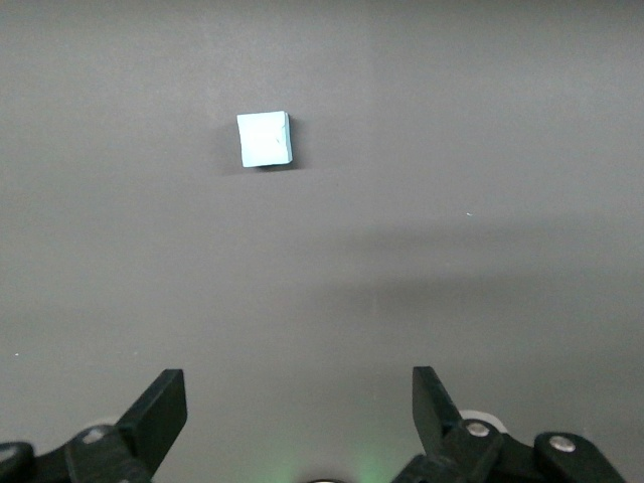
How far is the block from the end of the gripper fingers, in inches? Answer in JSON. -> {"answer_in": 14.7}
